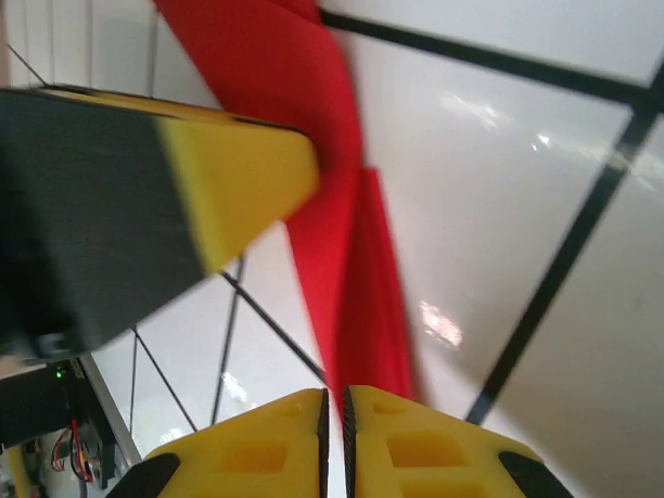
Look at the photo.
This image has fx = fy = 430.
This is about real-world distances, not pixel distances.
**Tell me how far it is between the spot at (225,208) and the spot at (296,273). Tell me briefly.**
Straight-line distance, the spot at (225,208) to the spot at (296,273): 1.9in.

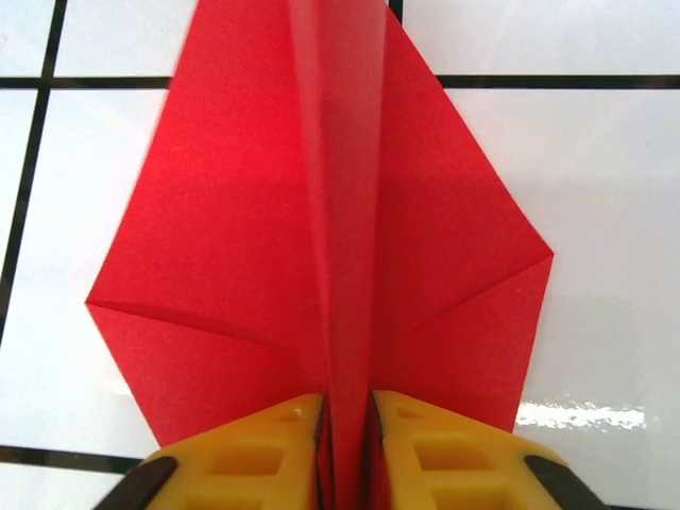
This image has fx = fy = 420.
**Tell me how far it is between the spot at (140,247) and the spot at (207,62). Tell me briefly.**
Straight-line distance, the spot at (140,247) to the spot at (207,62): 1.9in.

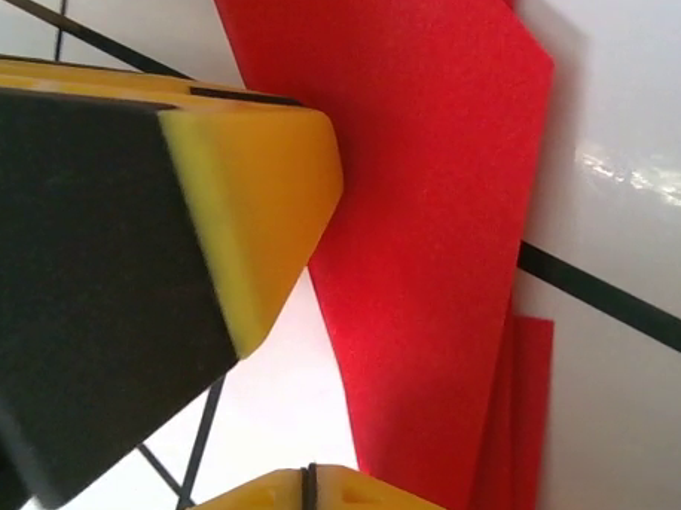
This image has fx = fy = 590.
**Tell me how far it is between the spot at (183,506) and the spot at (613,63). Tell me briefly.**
Straight-line distance, the spot at (183,506) to the spot at (613,63): 5.6in.

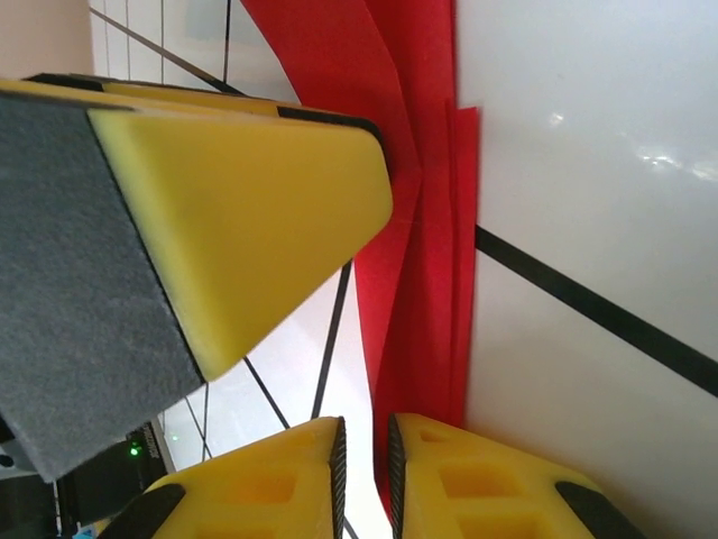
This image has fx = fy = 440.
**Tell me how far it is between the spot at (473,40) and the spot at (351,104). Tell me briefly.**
Straight-line distance, the spot at (473,40) to the spot at (351,104): 1.3in.

